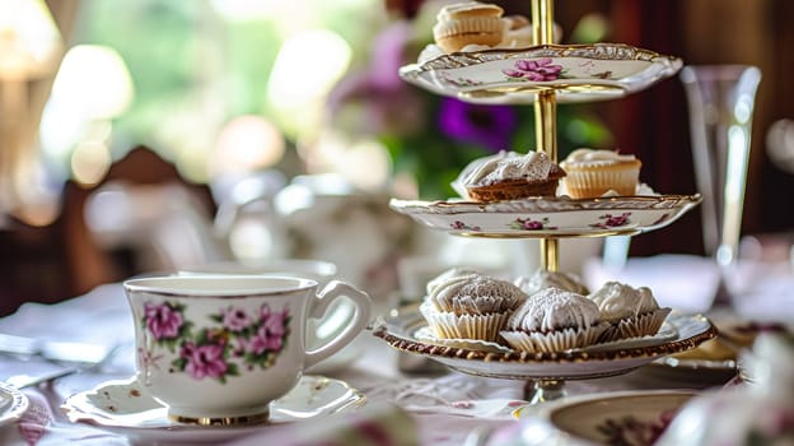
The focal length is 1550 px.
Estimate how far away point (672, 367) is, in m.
1.06
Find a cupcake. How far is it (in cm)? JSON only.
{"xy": [509, 177], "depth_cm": 96.6}
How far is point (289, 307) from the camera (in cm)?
91.9
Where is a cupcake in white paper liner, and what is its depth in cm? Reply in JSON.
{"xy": [554, 323], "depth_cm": 91.3}
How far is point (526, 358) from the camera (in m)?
0.91
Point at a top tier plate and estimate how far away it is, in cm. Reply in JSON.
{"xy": [542, 74], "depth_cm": 97.3}
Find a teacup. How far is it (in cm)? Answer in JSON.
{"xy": [230, 339], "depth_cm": 90.1}
